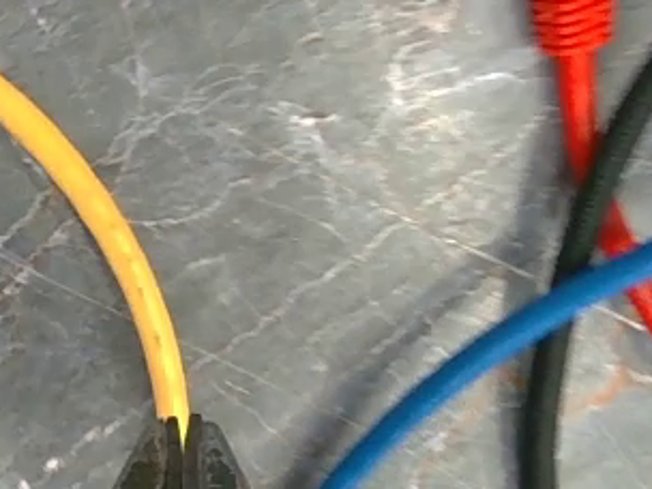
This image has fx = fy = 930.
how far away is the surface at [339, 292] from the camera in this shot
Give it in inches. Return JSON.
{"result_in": 6.8}
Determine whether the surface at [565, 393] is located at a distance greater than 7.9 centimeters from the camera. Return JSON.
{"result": true}
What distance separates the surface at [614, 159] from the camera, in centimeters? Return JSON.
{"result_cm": 16.4}
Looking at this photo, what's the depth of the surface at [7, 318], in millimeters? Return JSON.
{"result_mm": 158}
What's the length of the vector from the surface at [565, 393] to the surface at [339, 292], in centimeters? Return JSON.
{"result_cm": 5.3}
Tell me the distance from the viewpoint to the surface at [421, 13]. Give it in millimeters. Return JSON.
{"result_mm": 161}
